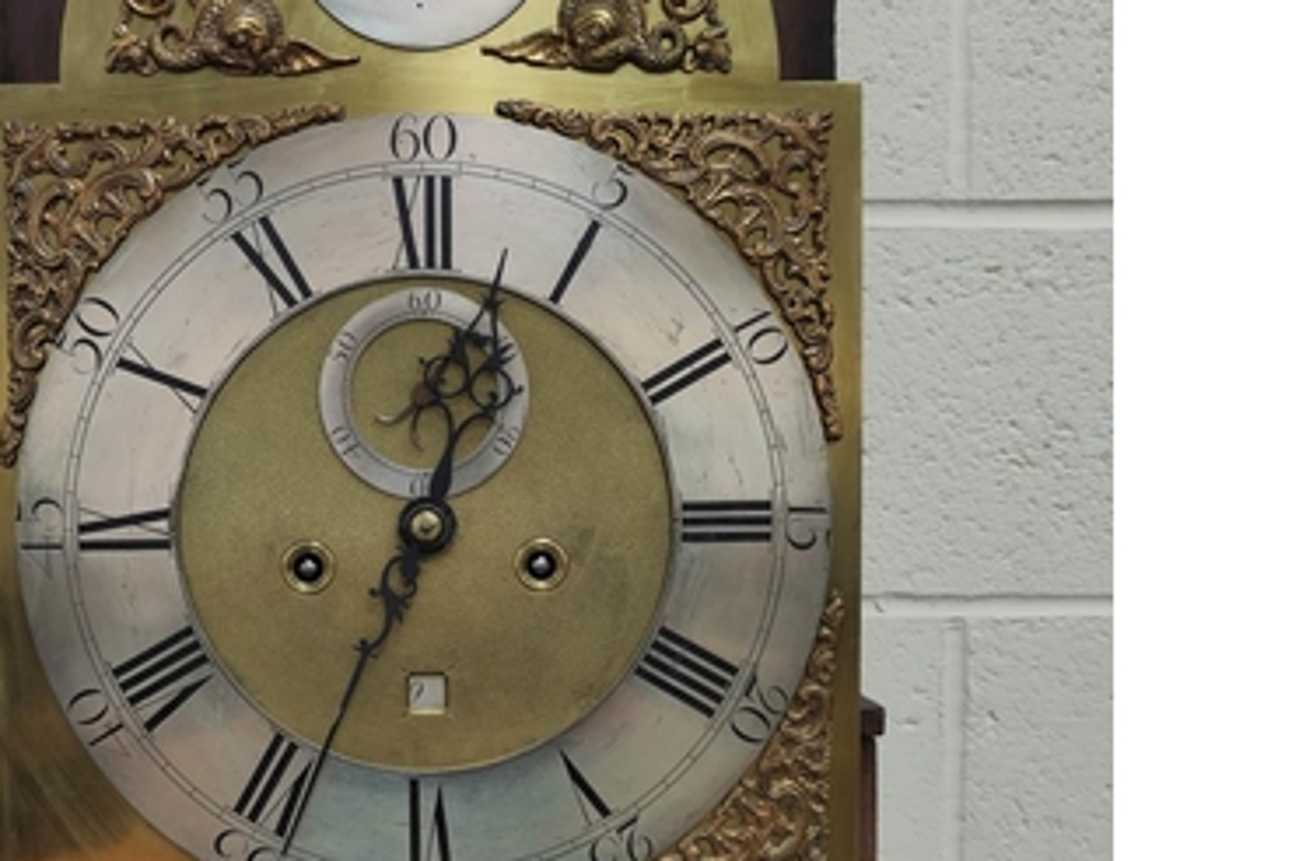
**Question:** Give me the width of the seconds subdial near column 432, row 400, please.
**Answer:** About 7.4 centimeters.

